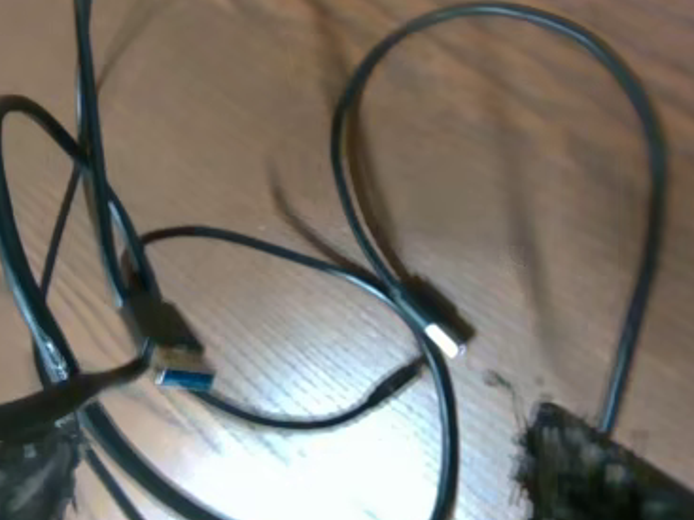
the point at (679, 433) vs the point at (190, 112) nearer:
point at (679, 433)
the point at (375, 263) camera distance (inches):
10.1
distance camera to the point at (449, 52) (inches):
10.1
farther target (the point at (57, 505), the point at (356, 248)):
point at (356, 248)
